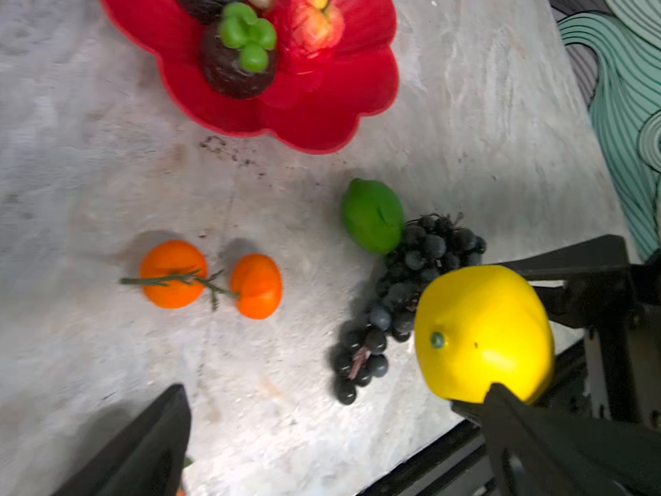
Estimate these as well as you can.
Determine the axial distance between the fingertips and the green lime.
That'd be 193 millimetres.
If the gripper were to line up with the green lime, would it shift left or right?
Right, I think.
